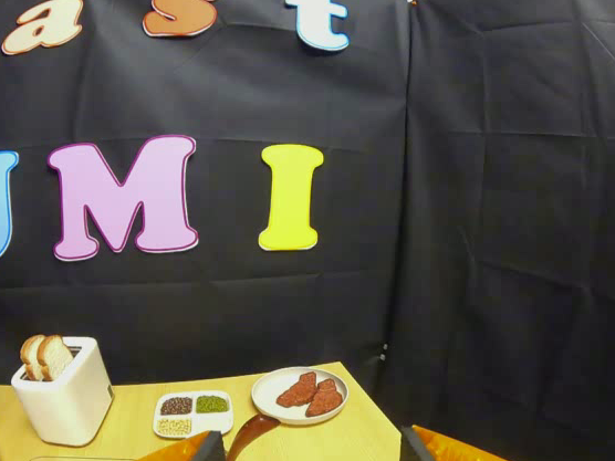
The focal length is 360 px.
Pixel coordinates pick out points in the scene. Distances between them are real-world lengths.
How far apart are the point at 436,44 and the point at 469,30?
0.135 m

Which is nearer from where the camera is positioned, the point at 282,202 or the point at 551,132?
the point at 551,132

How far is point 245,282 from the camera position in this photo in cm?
88.1

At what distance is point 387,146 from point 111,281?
33.90 inches

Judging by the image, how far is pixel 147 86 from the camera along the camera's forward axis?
2.460 feet

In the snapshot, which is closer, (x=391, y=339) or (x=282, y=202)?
(x=282, y=202)

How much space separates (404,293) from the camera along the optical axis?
40.63 inches

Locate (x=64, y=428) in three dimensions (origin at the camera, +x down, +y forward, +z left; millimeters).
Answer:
(364, 412, 424)

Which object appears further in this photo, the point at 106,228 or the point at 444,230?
the point at 444,230

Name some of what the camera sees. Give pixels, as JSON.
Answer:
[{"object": "wooden spoon", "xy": [238, 447]}]

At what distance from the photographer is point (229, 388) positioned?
0.690m

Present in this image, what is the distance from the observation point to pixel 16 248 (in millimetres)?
646

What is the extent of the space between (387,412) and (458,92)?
1159mm

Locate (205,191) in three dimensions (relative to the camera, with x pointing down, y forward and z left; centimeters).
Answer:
(-10.9, 82.7, 24.3)

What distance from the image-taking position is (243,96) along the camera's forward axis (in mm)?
847

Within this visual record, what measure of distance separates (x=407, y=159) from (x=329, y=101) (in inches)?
12.00

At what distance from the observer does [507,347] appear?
2.353ft

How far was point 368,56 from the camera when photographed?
98.8 cm
